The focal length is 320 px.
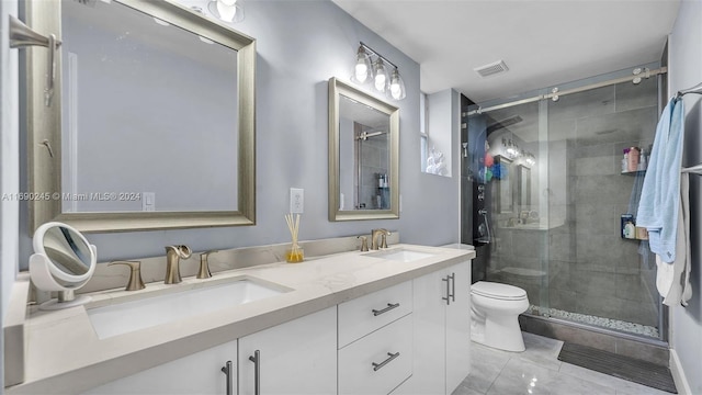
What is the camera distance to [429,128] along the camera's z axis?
3.27 metres

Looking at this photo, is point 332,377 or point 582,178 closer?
point 332,377

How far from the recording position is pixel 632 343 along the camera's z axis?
2.37m

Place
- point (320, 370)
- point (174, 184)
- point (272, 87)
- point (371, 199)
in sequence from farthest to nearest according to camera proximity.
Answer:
point (371, 199)
point (272, 87)
point (174, 184)
point (320, 370)

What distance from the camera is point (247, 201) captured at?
138cm

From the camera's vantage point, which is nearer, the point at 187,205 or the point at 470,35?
the point at 187,205

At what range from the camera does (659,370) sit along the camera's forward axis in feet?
7.16

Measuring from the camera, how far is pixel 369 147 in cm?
207

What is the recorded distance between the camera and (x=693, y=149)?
1.67 metres

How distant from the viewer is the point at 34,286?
0.80 m

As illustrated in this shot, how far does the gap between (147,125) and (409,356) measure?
138 centimetres

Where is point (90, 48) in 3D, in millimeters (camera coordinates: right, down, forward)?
(-827, -472, 1003)

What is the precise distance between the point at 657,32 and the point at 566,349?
2377 millimetres

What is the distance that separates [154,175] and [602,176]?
3.45m

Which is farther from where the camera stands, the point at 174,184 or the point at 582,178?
the point at 582,178

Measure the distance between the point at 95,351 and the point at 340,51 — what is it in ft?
5.88

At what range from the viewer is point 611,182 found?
2820 millimetres

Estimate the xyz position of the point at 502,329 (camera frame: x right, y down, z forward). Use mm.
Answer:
(1187, 1032, 2469)

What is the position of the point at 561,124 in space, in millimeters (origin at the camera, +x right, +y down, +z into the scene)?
(1996, -693, 3004)

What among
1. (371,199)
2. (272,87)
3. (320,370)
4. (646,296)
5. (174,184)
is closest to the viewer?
(320,370)

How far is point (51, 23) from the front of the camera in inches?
36.8

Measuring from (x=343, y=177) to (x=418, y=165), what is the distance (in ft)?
2.94

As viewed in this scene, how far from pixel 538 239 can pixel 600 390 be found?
1.45m
